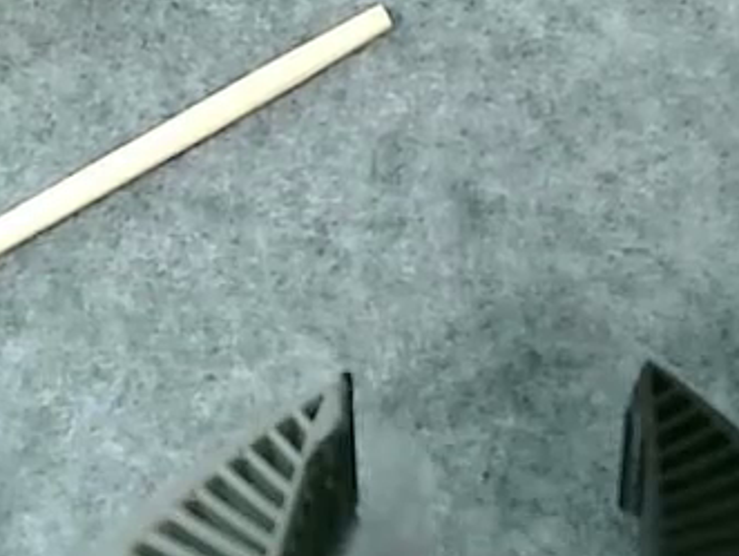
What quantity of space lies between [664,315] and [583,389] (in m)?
0.02

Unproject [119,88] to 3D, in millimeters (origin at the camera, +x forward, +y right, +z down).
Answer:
(174, -42, -32)

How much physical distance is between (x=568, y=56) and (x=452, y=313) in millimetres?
46

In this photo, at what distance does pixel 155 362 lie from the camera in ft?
0.55

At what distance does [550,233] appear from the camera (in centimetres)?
16.1

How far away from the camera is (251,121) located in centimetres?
16.9

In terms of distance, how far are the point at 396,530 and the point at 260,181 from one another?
60 mm

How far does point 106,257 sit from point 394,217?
1.89 inches

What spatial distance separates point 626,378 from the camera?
0.16 m

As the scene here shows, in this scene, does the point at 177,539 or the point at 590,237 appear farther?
the point at 590,237

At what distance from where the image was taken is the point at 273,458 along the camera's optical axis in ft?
0.37

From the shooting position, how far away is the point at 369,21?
0.542 ft

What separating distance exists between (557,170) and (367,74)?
35 millimetres

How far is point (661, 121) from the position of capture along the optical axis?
16.0cm

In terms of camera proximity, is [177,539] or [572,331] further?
[572,331]

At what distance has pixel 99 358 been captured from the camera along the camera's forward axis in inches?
6.71

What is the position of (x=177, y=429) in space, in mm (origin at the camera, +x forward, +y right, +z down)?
(167, -31, 24)

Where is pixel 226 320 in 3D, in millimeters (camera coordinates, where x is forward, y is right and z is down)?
(168, -23, 7)

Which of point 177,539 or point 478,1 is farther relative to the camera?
point 478,1

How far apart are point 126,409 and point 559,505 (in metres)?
0.07

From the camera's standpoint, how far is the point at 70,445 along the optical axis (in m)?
0.17
